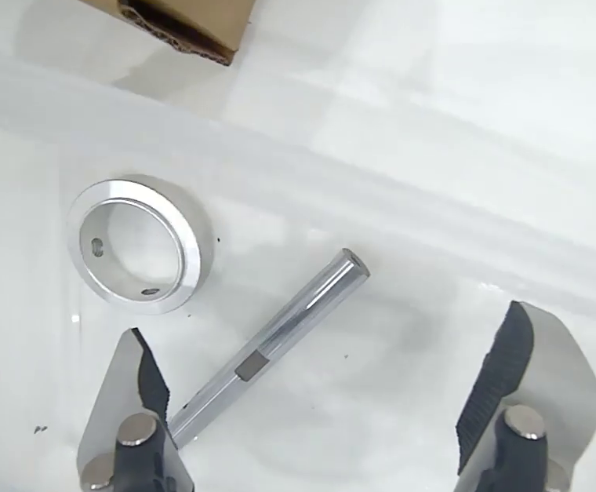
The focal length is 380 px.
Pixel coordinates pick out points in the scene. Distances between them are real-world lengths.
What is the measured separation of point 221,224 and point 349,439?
0.12 meters

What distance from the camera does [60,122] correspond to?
14.8 centimetres

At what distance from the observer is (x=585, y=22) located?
0.12 metres

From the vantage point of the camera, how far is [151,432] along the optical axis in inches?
3.16

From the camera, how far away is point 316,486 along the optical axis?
0.19 metres

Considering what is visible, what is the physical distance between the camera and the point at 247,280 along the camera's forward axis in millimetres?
161

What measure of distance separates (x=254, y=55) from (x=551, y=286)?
0.14 meters

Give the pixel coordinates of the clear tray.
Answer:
(394, 194)

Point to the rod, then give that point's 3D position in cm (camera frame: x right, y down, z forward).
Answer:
(273,343), at (-1.1, 4.3, 16.1)

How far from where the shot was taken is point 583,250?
135 millimetres

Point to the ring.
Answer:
[139, 256]

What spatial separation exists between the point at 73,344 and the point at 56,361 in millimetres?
14

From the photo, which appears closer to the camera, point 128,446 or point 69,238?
point 128,446

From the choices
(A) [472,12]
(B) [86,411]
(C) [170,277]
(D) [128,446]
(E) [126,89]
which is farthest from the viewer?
(B) [86,411]

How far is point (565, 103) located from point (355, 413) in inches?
6.10

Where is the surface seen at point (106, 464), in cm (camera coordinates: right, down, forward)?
(-4.1, 4.6, 7.7)

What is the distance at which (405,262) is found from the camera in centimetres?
14.8

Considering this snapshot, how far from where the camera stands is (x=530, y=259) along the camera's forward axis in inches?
5.49

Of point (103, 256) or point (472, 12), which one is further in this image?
point (103, 256)

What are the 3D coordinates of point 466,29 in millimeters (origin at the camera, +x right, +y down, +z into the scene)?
(54, -70, 122)
